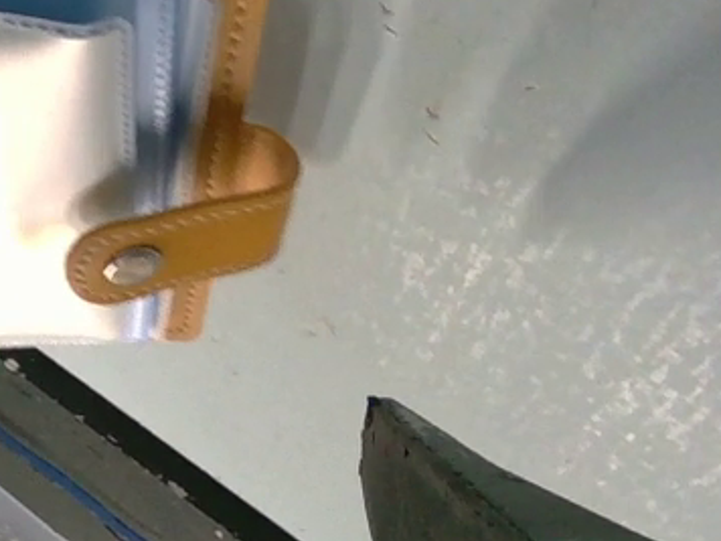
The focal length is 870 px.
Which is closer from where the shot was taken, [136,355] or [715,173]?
[715,173]

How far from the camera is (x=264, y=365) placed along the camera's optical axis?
216 mm

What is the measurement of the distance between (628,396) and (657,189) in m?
0.043

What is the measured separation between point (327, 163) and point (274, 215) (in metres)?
0.029

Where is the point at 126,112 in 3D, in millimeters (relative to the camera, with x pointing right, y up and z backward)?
(-34, 23, -124)

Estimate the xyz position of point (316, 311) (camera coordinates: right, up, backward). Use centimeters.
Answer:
(-1.0, -0.9, -19.2)

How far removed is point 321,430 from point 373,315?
0.164 feet

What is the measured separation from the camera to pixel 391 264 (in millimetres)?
172

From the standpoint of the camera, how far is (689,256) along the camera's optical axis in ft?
0.461

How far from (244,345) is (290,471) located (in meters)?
0.047

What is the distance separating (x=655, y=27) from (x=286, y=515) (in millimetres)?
182

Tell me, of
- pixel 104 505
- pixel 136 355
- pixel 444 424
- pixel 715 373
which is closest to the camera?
pixel 715 373

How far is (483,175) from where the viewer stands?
14.9 centimetres

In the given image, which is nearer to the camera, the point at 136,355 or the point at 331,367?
the point at 331,367

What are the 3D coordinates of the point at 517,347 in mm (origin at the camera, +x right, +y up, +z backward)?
(28, -14, -169)

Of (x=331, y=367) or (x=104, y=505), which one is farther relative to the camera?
(x=104, y=505)

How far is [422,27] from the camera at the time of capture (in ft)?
0.451

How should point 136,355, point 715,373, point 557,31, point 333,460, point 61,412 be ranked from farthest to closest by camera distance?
point 61,412 → point 136,355 → point 333,460 → point 715,373 → point 557,31

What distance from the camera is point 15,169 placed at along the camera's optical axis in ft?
0.412

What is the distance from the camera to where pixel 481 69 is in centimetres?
13.7

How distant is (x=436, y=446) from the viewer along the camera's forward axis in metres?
0.121

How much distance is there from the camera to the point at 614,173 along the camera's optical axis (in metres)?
0.138

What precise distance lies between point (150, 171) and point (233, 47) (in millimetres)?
23
